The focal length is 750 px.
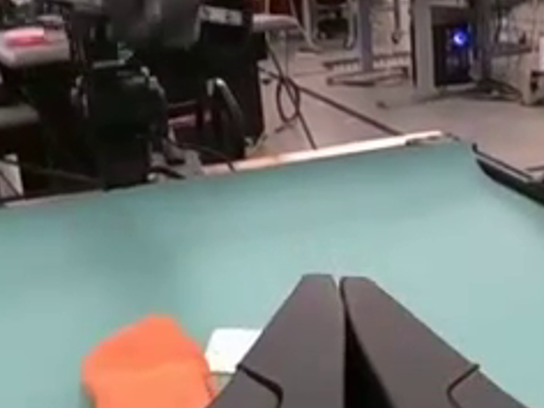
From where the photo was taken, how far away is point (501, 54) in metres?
4.813

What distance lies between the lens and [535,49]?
4.703 m

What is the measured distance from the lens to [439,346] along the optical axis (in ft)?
0.271

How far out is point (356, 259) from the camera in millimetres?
634

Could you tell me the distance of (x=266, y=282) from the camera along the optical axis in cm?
60.6

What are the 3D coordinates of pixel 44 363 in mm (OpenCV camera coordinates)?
(-159, 111, 521)

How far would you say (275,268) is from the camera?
62.7cm

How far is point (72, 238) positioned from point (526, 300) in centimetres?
42.1

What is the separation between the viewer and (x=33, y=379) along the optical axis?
503 mm

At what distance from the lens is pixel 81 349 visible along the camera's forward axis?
0.534 m

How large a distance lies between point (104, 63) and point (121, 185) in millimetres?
169

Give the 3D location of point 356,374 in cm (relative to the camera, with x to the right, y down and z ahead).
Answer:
(0.9, 1.8, 8.1)

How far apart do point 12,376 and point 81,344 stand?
0.054 meters
